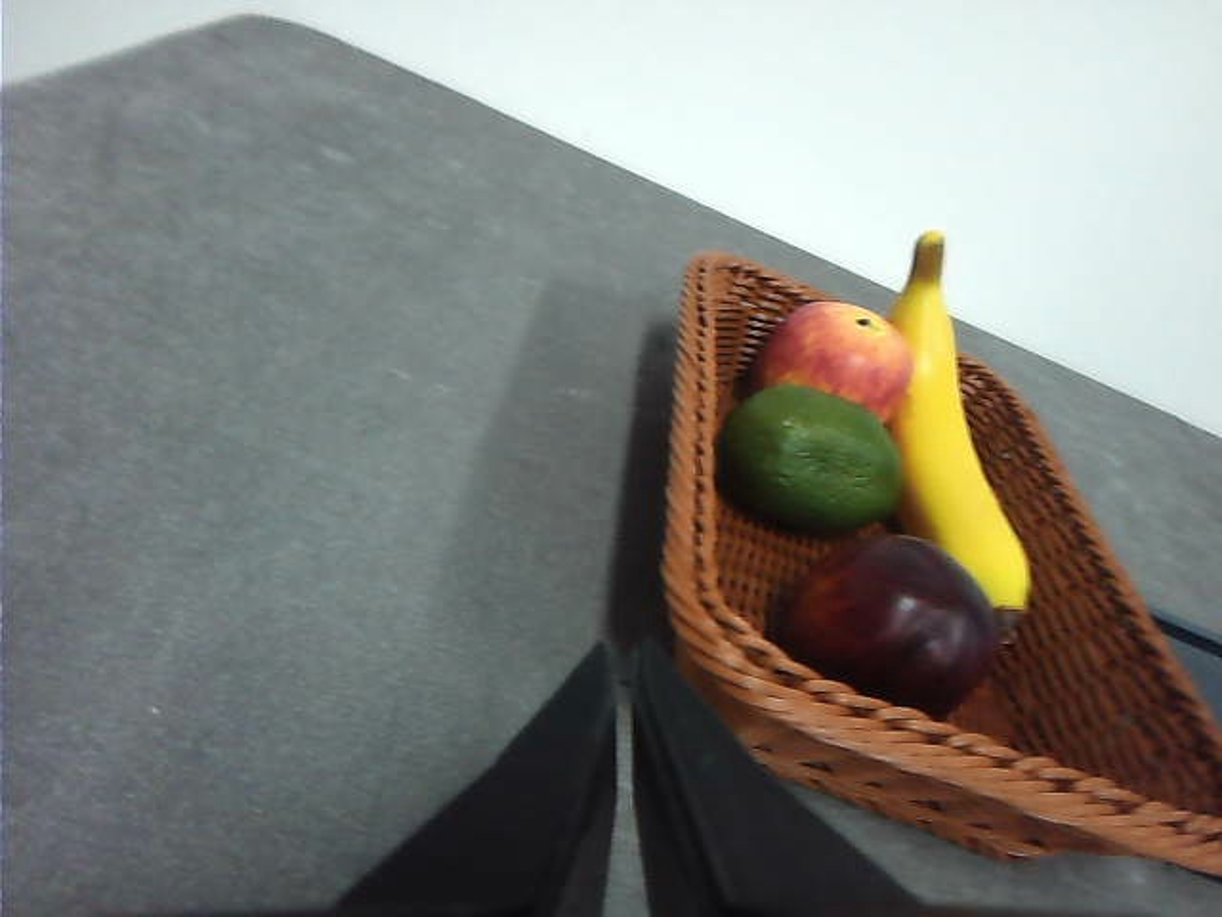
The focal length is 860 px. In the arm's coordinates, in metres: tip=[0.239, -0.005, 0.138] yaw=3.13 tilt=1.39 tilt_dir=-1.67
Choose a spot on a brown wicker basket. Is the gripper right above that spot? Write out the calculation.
Brown wicker basket: at (860, 734)
Spot straight below the gripper: below the image
Error right in the image ≈ 0.087 m
Error up in the image ≈ 0.060 m
Image right, in the arm's axes = (cos(yaw), sin(yaw)) = (cos(3.13), sin(3.13)) = (-1.000, 0.012)
Image up, in the arm's axes = (-sin(yaw), cos(yaw)) = (-0.012, -1.000)
Move = error right × image right + error up × image up = 0.087 × (-1.000, 0.012) + 0.060 × (-0.012, -1.000) = (-0.088, -0.059) m
Goal = tip + move = (0.239, -0.005) + (-0.088, -0.059) = (0.151, -0.064) m
Distance to move = √((-0.088)² + (-0.059)²) = 0.106 m
Lined up (within 0.02 m)? 0.106 ≥ 0.02, so no
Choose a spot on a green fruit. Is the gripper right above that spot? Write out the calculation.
Green fruit: at (812, 457)
Spot straight below the gripper: below the image
Error right in the image ≈ 0.100 m
Error up in the image ≈ 0.195 m
Image right, in the arm's axes = (cos(yaw), sin(yaw)) = (cos(3.13), sin(3.13)) = (-1.000, 0.012)
Image up, in the arm's axes = (-sin(yaw), cos(yaw)) = (-0.012, -1.000)
Move = error right × image right + error up × image up = 0.100 × (-1.000, 0.012) + 0.195 × (-0.012, -1.000) = (-0.102, -0.194) m
Goal = tip + move = (0.239, -0.005) + (-0.102, -0.194) = (0.137, -0.199) m
Distance to move = √((-0.102)² + (-0.194)²) = 0.219 m
Lined up (within 0.02 m)? 0.219 ≥ 0.02, so no
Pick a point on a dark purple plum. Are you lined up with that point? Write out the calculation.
Dark purple plum: at (892, 619)
Spot straight below the gripper: below the image
Error right in the image ≈ 0.109 m
Error up in the image ≈ 0.107 m
Image right, in the arm's axes = (cos(yaw), sin(yaw)) = (cos(3.13), sin(3.13)) = (-1.000, 0.012)
Image up, in the arm's axes = (-sin(yaw), cos(yaw)) = (-0.012, -1.000)
Move = error right × image right + error up × image up = 0.109 × (-1.000, 0.012) + 0.107 × (-0.012, -1.000) = (-0.110, -0.106) m
Goal = tip + move = (0.239, -0.005) + (-0.110, -0.106) = (0.129, -0.111) m
Distance to move = √((-0.110)² + (-0.106)²) = 0.153 m
Lined up (within 0.02 m)? 0.153 ≥ 0.02, so no
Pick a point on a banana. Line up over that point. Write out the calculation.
Banana: at (949, 461)
Spot straight below the gripper: below the image
Error right in the image ≈ 0.178 m
Error up in the image ≈ 0.239 m
Image right, in the arm's axes = (cos(yaw), sin(yaw)) = (cos(3.13), sin(3.13)) = (-1.000, 0.012)
Image up, in the arm's axes = (-sin(yaw), cos(yaw)) = (-0.012, -1.000)
Move = error right × image right + error up × image up = 0.178 × (-1.000, 0.012) + 0.239 × (-0.012, -1.000) = (-0.181, -0.237) m
Goal = tip + move = (0.239, -0.005) + (-0.181, -0.237) = (0.058, -0.242) m
Distance to move = √((-0.181)² + (-0.237)²) = 0.298 m
Already lined up (within 0.02 m)? 0.298 ≥ 0.02, so no
